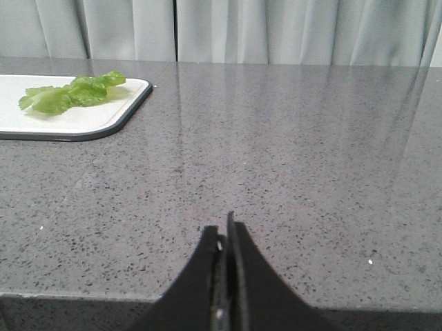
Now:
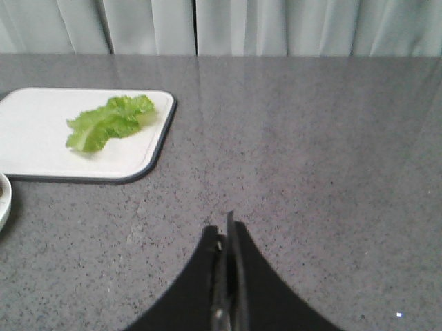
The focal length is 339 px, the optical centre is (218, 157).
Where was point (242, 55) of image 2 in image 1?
[222, 62]
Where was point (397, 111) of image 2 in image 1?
[383, 99]
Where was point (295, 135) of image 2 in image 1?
[279, 111]
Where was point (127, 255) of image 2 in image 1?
[73, 197]
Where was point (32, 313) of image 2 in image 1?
out of view
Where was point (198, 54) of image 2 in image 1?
[178, 60]
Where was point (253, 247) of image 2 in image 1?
on the gripper
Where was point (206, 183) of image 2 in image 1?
[179, 142]
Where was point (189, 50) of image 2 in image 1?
[169, 57]
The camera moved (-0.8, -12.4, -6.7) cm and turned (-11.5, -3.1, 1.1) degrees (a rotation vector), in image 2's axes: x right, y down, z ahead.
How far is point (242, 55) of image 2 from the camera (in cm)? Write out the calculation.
Same point in image 1: (222, 62)
Lens distortion: small
Without the rotation = (222, 62) rotated by (11.5, 3.1, -1.1) degrees = (239, -17)
Shift in y = -17 - 55 = -72 px
Pixels from centre = -17 - 157 = -174 px
Depth = (focal length × move down - pixels from centre × move ahead) / shift = (339 × (-12.4) - (-174) × (-6.7)) / (-72) = (-4203.6 - 1165.8) / (-72) = -5369.4 / (-72) = 74.6 cm
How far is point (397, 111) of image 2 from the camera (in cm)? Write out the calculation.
Same point in image 1: (383, 99)
Lens distortion: small
Without the rotation = (383, 99) rotated by (11.5, 3.1, -1.1) degrees = (415, 19)
Shift in y = 19 - 111 = -92 px
Pixels from centre = 19 - 157 = -138 px
Depth = (focal length × move down - pixels from centre × move ahead) / shift = (339 × (-12.4) - (-138) × (-6.7)) / (-92) = (-4203.6 - 924.6) / (-92) = -5128.2 / (-92) = 55.7 cm
